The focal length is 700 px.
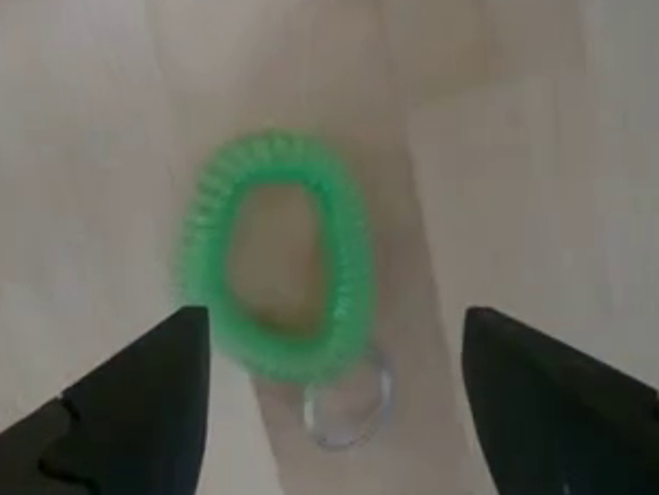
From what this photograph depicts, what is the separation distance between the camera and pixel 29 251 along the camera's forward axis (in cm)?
13.7

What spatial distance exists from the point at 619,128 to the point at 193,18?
10.3 centimetres

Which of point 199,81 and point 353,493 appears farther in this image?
point 353,493

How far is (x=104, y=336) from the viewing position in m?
0.146

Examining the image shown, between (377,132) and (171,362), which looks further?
(377,132)

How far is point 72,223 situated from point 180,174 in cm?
2.4

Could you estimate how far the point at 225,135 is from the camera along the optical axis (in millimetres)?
143

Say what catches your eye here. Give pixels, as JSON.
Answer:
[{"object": "small key ring", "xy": [281, 279]}]

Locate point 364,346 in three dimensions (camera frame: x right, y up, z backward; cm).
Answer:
(0.8, -2.3, -16.3)

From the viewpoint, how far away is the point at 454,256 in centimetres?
16.6

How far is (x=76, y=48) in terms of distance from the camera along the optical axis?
0.428 feet

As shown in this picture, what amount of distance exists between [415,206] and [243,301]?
0.044m

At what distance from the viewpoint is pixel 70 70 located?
13.1 centimetres

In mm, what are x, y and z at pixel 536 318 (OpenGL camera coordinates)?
(51, -17, -177)

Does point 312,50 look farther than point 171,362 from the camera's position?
Yes

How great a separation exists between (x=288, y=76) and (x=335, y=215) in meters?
0.031

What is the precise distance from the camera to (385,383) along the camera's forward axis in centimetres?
16.9

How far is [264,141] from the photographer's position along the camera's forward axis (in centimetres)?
14.5
